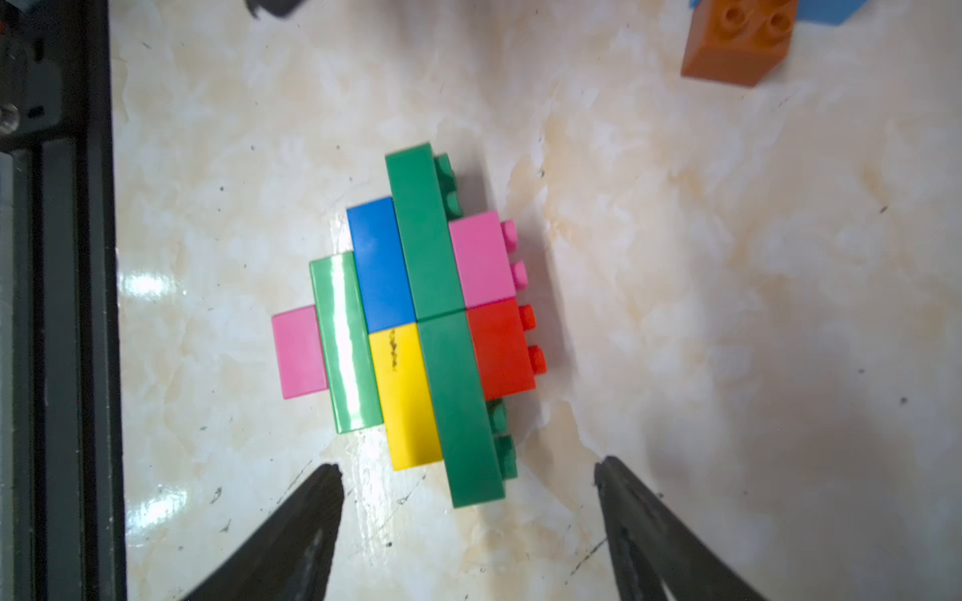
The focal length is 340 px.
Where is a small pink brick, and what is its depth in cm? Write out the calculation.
Location: (299, 351)
Endpoints: (277, 356), (322, 348)
Apparent span = √((322 − 277)² + (356 − 348)²) = 46 px
Real span ≈ 1.9 cm
Depth = focal length × real span / apparent span = 340 × 1.9 / 46 = 14.0 cm
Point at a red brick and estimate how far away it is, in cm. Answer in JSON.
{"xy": [502, 353], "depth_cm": 12.5}
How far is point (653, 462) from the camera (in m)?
0.143
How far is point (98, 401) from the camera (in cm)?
17.3
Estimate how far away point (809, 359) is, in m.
0.140
